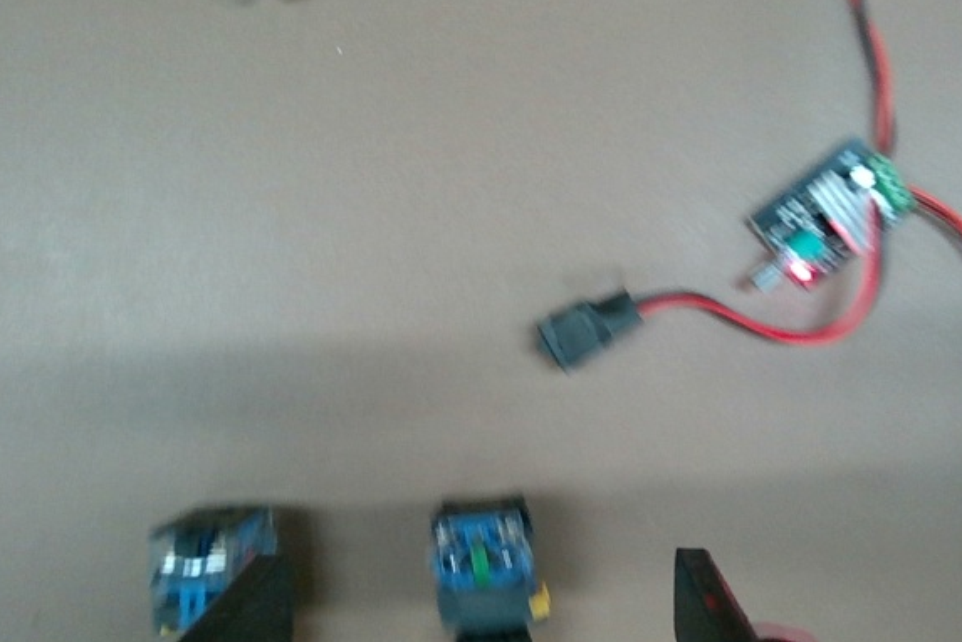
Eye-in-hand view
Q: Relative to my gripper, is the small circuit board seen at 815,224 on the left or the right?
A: right
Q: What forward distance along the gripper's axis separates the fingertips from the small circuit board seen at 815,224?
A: about 3 in
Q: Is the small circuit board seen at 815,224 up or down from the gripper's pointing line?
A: up
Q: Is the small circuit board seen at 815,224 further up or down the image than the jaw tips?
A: up
